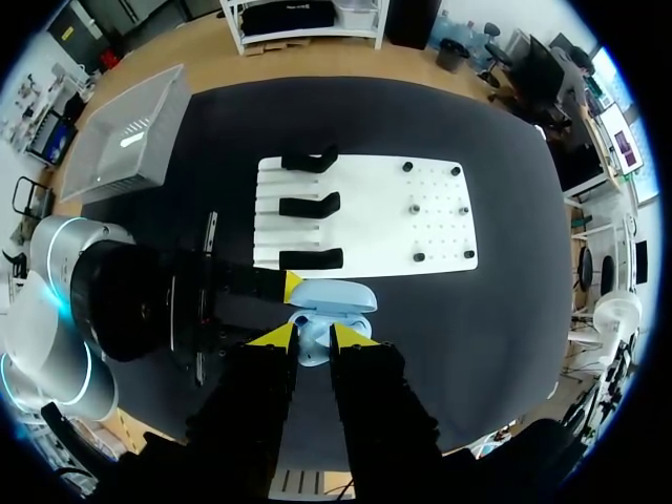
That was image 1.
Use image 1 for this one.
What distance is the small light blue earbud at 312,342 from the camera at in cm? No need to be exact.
11 cm
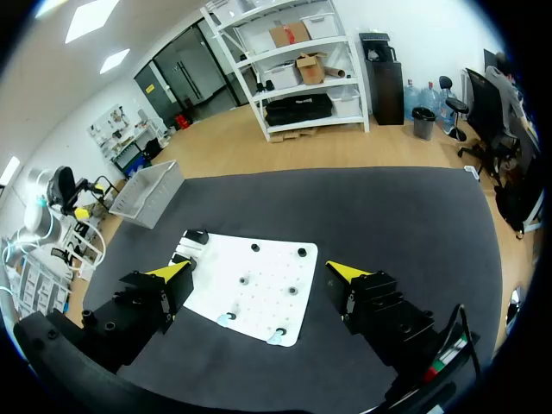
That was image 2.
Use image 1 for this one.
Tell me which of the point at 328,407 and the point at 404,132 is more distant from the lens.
the point at 404,132
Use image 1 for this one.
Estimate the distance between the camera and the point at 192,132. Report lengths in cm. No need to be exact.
30 cm
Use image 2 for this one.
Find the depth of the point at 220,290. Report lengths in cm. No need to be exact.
27 cm
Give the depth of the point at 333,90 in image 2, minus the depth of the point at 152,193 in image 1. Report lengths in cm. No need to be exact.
129 cm
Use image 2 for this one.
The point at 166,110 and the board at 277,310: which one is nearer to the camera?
the board at 277,310
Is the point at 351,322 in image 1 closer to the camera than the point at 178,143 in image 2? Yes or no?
yes
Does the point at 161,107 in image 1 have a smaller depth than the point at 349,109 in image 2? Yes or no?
yes
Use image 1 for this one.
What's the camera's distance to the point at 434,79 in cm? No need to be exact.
118 cm
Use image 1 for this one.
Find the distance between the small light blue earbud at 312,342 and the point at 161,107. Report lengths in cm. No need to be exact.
37 cm
